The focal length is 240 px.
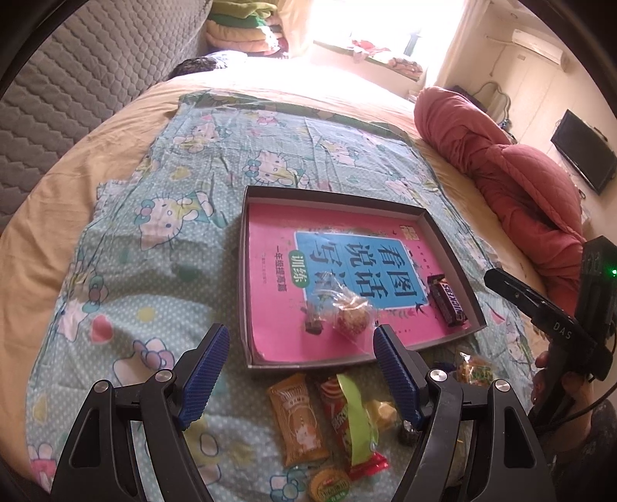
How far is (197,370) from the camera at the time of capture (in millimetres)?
76

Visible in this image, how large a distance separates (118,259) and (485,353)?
48.0 cm

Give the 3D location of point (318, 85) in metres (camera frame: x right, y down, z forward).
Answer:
(0.064, -0.790, 0.830)

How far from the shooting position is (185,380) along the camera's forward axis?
0.069m

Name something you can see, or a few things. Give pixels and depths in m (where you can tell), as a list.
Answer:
- grey tray [455,263]: 0.308 m
- red-and-green packet [353,418]: 0.145 m
- small yellow-green sweet [474,370]: 0.187 m
- clear-wrapped round snack [349,313]
- Hello Kitty sheet [162,239]: 0.231 m
- pink book [269,247]: 0.273 m

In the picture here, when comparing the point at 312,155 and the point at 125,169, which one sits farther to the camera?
the point at 312,155

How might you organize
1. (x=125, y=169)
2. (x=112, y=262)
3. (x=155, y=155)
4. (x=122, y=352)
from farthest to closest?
1. (x=155, y=155)
2. (x=125, y=169)
3. (x=112, y=262)
4. (x=122, y=352)

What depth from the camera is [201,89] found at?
533 mm

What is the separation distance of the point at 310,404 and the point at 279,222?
0.215 m

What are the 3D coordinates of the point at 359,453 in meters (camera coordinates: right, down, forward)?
(0.040, 0.135, 0.128)

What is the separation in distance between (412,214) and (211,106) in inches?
21.06

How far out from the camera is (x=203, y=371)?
0.080 meters

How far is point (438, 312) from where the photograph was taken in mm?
274

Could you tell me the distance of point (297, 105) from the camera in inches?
21.12

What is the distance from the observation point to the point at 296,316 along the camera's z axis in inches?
8.99

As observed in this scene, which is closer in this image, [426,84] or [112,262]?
[112,262]

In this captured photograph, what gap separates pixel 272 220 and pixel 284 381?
0.645ft

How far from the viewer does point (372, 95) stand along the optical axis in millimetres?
954
